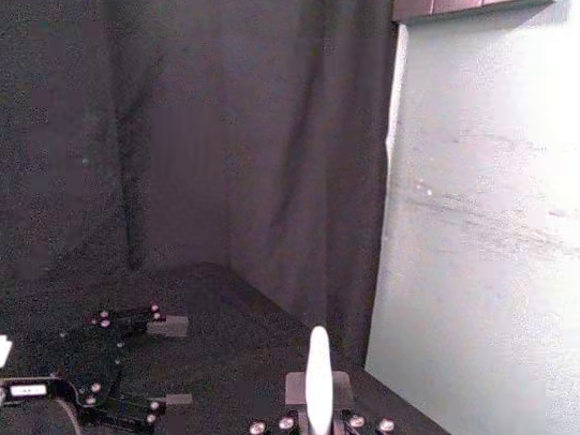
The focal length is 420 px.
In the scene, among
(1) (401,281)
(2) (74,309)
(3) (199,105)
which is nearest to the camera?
(2) (74,309)

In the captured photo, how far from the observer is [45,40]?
0.60 meters

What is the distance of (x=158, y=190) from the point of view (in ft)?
2.48

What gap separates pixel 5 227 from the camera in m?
0.65

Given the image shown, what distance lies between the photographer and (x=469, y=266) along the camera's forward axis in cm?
72.7

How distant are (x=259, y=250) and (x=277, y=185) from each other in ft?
0.45

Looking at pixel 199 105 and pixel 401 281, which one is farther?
pixel 401 281

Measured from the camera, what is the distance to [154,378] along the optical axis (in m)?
0.48

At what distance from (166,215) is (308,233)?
0.28 meters

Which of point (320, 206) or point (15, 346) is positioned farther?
point (320, 206)

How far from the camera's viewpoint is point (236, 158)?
0.80 metres

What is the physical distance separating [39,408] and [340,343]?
61.8 cm

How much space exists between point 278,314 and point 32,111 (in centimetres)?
47.7

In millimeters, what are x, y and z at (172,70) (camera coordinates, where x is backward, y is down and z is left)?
(-702, -244, 195)

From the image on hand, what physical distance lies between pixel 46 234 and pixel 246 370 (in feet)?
1.36

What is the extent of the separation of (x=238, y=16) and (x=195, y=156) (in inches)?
9.84

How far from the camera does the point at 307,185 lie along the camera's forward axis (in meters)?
0.84

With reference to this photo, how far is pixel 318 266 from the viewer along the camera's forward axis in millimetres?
893

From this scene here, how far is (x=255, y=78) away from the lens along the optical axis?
76.0 centimetres

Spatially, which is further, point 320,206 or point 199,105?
point 320,206

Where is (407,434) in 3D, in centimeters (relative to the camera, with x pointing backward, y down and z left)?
(-41.9, 22.0, -11.9)

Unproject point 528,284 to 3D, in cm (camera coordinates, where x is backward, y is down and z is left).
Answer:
(-64.8, 10.4, -36.8)

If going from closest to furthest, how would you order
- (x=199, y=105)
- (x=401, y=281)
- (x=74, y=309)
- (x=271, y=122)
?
(x=74, y=309) < (x=199, y=105) < (x=271, y=122) < (x=401, y=281)
